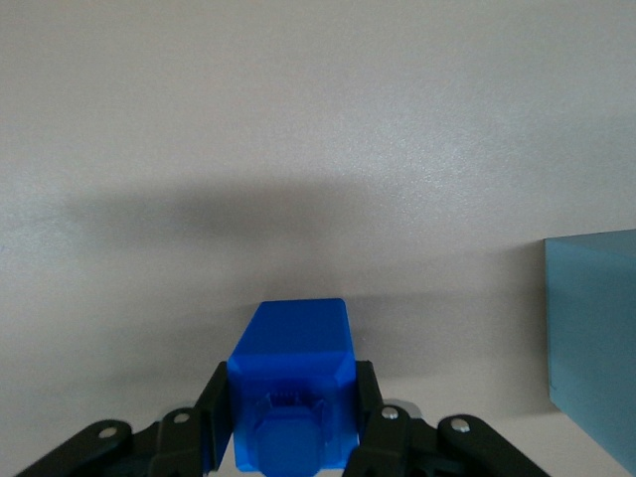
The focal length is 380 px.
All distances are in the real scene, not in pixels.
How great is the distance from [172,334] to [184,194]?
7.4cm

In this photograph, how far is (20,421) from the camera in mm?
207

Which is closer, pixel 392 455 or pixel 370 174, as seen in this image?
pixel 392 455

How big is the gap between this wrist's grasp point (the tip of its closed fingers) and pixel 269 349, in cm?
2.4

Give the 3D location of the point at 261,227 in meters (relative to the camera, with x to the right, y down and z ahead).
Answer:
(-0.031, -0.006, 0.196)

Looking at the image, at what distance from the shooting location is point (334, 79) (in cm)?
18.9

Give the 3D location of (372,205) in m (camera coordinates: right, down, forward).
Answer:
(0.025, -0.017, 0.195)

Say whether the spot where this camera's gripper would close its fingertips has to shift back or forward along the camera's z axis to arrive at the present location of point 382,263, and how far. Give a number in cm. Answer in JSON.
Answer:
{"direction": "forward", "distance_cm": 4.3}

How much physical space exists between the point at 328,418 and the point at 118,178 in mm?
155

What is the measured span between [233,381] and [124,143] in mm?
134

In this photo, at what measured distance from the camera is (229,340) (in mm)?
202

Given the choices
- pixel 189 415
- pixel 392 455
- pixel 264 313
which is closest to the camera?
pixel 392 455

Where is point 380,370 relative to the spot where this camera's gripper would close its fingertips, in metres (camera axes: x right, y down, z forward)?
(0.040, 0.016, 0.048)

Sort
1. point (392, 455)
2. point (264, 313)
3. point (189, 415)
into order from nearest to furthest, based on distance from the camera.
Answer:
1. point (392, 455)
2. point (189, 415)
3. point (264, 313)

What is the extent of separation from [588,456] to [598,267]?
0.122m

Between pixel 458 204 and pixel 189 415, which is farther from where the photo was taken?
pixel 458 204

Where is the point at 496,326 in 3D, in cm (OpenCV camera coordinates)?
(9.1, 4.6, 20.0)

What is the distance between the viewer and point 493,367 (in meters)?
0.203

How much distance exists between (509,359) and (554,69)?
0.150m

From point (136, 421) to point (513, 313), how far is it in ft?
0.690

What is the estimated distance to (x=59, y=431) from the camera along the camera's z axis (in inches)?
8.17

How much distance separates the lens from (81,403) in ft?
0.676

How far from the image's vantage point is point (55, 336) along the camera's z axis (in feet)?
0.663

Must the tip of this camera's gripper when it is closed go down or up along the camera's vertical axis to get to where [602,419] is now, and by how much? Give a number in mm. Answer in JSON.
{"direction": "down", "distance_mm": 22}

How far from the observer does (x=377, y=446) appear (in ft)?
0.289

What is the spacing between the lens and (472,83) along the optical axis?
189mm
